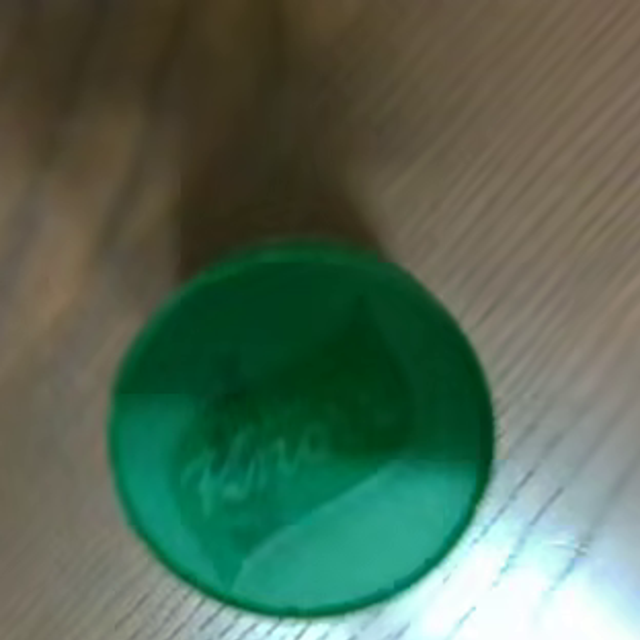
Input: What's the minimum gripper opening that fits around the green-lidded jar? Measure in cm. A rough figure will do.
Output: For the green-lidded jar, the width is 6 centimeters.
